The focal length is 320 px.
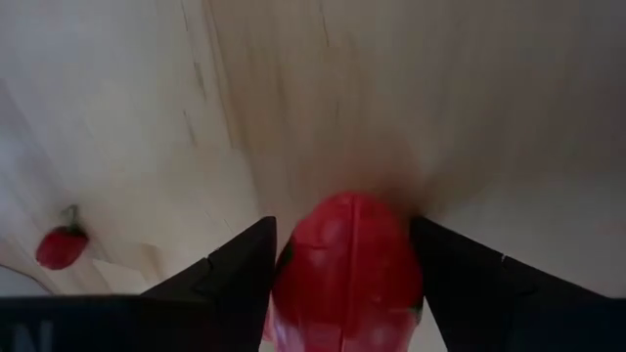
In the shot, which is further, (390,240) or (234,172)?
(234,172)

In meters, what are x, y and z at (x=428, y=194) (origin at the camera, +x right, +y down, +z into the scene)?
(0.035, 0.005, 0.097)

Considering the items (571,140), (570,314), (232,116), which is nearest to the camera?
(570,314)

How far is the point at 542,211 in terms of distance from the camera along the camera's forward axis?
8.9 cm

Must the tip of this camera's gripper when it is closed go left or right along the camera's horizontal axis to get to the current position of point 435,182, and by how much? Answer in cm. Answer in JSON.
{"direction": "right", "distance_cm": 2.6}

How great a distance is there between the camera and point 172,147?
11.9cm

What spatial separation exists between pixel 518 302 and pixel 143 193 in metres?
0.143

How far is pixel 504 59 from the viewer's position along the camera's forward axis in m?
0.071

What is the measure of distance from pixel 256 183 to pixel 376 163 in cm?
4.5

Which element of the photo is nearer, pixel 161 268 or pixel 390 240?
pixel 390 240

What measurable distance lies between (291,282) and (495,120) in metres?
0.068

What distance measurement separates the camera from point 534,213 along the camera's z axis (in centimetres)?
9.0

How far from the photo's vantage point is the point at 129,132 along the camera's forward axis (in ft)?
0.399

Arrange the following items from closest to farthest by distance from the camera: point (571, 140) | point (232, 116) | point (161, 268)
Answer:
point (571, 140), point (232, 116), point (161, 268)

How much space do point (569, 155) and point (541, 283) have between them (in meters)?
0.036

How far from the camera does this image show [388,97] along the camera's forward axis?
0.275ft

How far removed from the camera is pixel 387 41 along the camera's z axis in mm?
76

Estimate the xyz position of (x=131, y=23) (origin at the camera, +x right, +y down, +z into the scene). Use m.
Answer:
(-0.055, -0.047, 0.094)

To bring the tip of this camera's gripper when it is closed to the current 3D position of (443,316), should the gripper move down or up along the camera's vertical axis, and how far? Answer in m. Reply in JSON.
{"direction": "down", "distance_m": 0.018}

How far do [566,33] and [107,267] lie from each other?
24.4cm

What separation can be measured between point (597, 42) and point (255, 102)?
0.083 metres

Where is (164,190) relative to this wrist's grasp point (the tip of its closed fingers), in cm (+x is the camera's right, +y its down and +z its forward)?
(-7.5, -1.4, 2.6)

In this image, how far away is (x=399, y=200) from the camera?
0.335ft

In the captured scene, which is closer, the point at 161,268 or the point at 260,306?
the point at 260,306

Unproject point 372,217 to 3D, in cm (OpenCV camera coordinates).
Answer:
(1.6, 1.1, 8.9)

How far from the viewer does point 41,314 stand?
35mm

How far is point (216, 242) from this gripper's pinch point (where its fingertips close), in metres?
0.067
